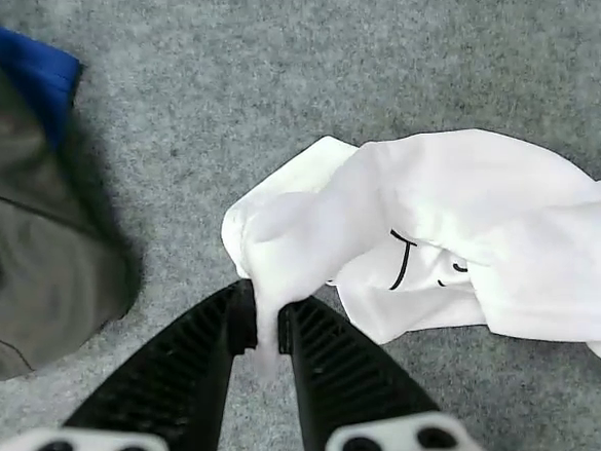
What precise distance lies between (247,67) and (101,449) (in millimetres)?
209

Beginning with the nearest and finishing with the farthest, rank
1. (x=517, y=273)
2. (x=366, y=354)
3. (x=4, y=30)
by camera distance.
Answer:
(x=366, y=354) → (x=517, y=273) → (x=4, y=30)

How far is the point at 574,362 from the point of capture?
24.4 cm

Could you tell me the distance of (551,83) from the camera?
0.242m

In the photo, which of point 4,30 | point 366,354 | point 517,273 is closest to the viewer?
point 366,354

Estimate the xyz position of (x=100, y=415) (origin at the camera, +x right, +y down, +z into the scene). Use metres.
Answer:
(-0.035, 0.033, 0.081)

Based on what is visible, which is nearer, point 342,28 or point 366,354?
point 366,354

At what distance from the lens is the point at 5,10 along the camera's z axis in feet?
0.804

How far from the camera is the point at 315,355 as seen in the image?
4.09 inches

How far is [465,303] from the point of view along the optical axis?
21.6 centimetres

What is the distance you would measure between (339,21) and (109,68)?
125 mm

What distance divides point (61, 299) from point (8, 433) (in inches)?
3.97

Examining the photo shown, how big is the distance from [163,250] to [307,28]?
5.49 inches

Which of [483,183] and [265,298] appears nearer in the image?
[265,298]

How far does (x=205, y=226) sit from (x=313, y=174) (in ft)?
0.211

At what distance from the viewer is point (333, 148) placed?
0.234 meters

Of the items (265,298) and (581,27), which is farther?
(581,27)

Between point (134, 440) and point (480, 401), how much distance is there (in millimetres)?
215

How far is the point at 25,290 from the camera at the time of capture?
21.7 centimetres

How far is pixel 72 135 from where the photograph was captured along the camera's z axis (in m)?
0.247

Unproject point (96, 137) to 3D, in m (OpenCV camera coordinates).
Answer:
(-0.110, -0.048, 0.247)

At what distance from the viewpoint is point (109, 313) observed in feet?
0.757

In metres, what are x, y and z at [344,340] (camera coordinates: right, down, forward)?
(0.010, 0.026, 0.108)
